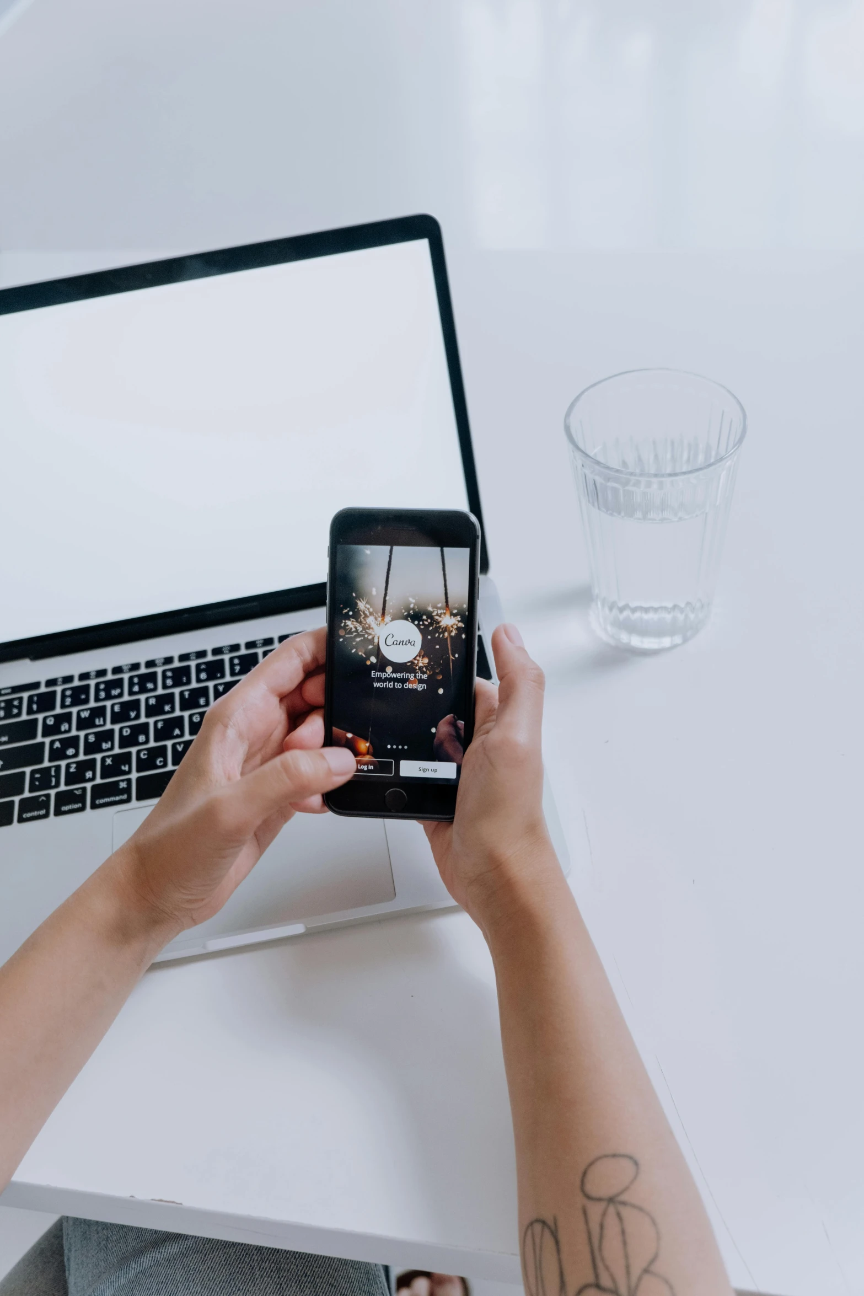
Please report the distance between the lens and the black smartphone at (x=402, y=656).
55.9 cm
Please report the distance between the lens and the laptop trackpad at (x=299, y=871).
57.1 cm
Please report the distance between the lens and pixel (x=367, y=573).
56.1 cm
